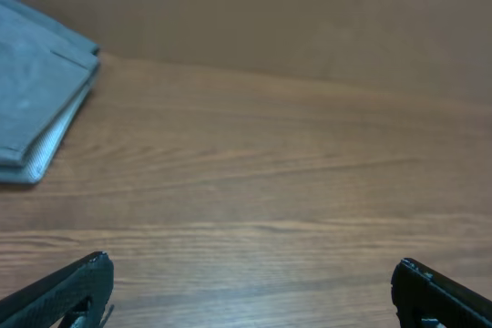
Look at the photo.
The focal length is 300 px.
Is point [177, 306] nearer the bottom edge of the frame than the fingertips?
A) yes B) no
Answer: A) yes
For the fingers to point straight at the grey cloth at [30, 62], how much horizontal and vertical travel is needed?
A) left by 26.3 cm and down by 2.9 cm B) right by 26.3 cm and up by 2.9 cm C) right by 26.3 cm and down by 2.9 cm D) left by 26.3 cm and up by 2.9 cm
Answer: D) left by 26.3 cm and up by 2.9 cm
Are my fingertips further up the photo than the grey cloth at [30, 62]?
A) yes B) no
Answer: B) no
